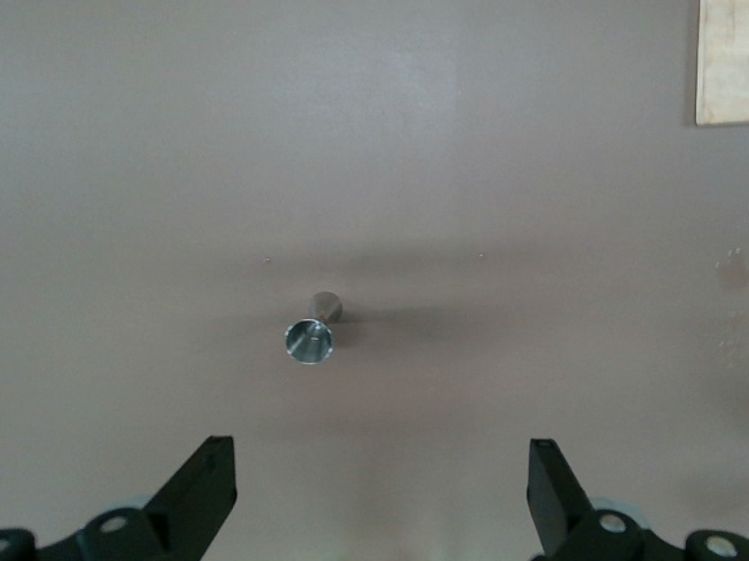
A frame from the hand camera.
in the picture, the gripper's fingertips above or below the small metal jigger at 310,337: Below.
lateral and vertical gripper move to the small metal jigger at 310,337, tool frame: 0.097 meters left, 0.049 meters down.
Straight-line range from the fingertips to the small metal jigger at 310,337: 0.355 meters.
